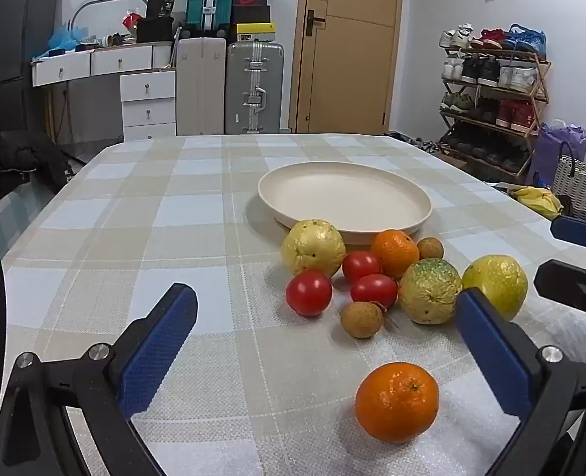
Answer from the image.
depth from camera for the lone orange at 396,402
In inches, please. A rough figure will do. 5
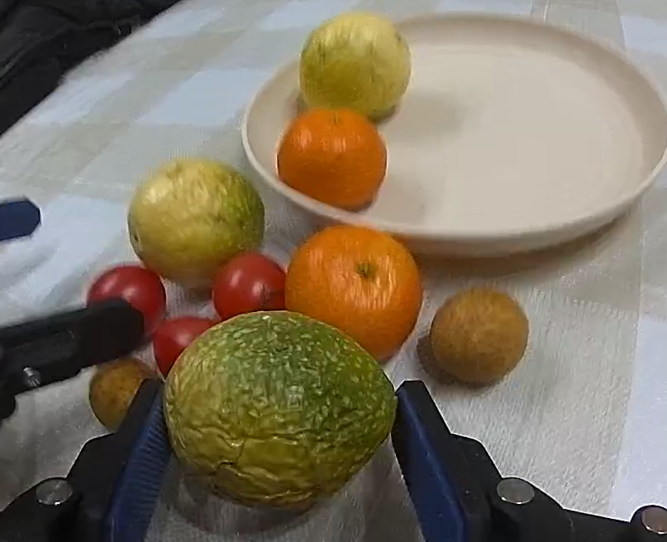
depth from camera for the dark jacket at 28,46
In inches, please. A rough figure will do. 25
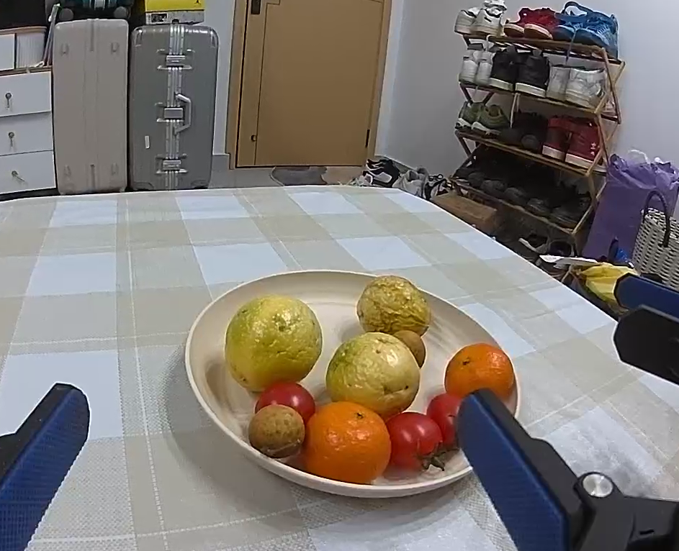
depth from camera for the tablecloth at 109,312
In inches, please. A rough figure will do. 13
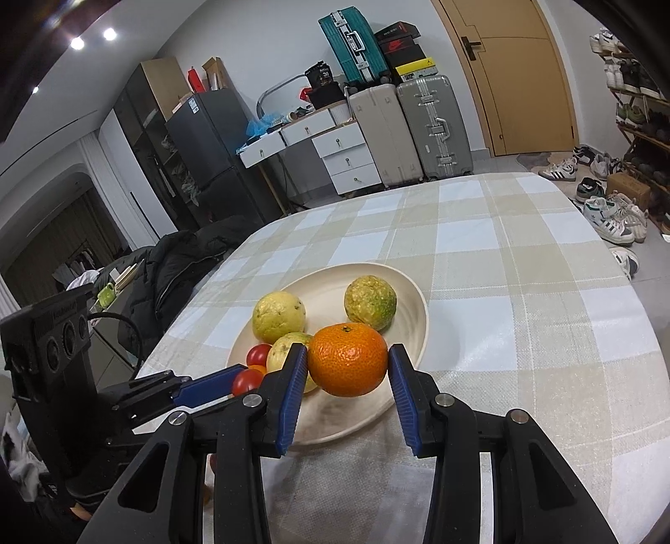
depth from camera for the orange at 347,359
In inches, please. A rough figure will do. 4
